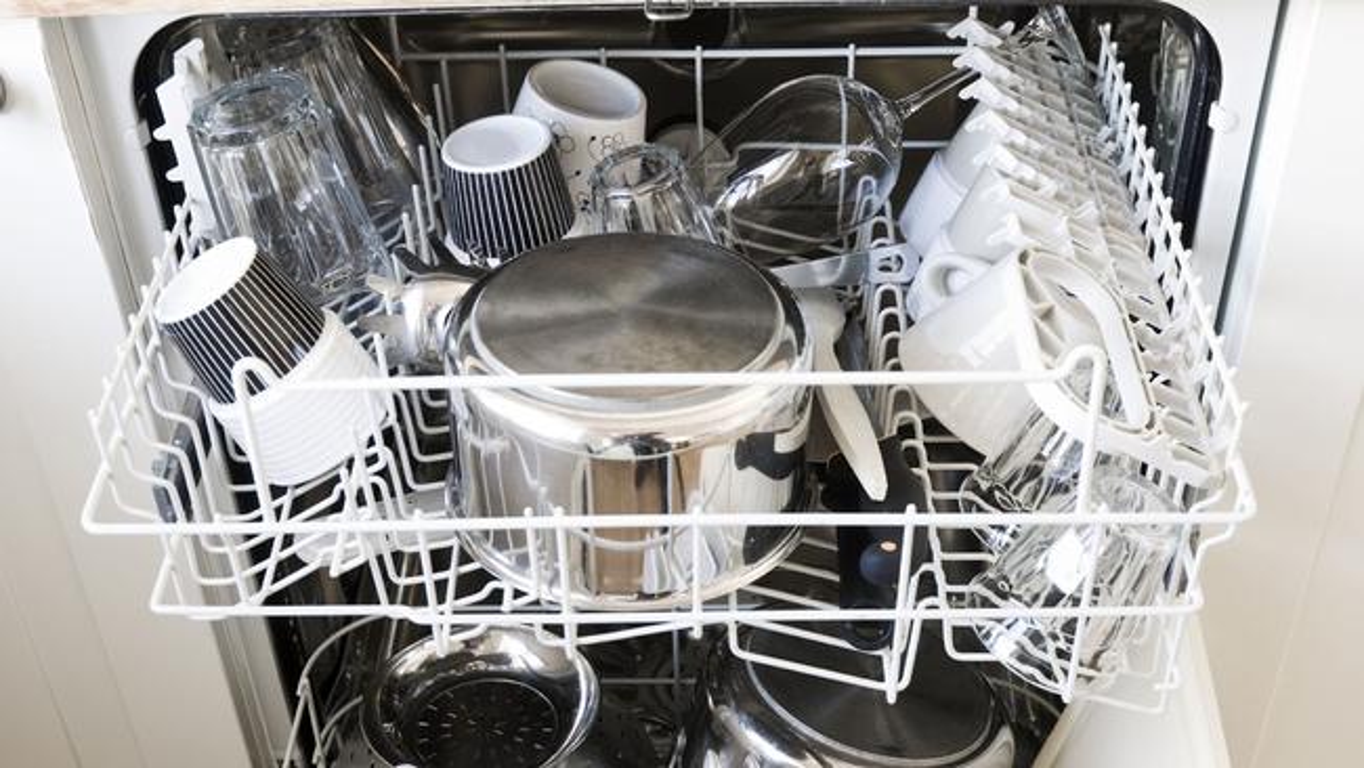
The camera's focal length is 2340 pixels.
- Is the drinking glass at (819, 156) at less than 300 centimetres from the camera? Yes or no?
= yes
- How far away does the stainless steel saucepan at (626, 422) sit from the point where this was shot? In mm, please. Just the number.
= 1027
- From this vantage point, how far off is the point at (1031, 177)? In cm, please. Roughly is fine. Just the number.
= 117
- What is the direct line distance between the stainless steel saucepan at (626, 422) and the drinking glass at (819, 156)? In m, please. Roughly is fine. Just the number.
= 0.32
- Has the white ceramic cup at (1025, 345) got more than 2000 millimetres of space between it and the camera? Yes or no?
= no
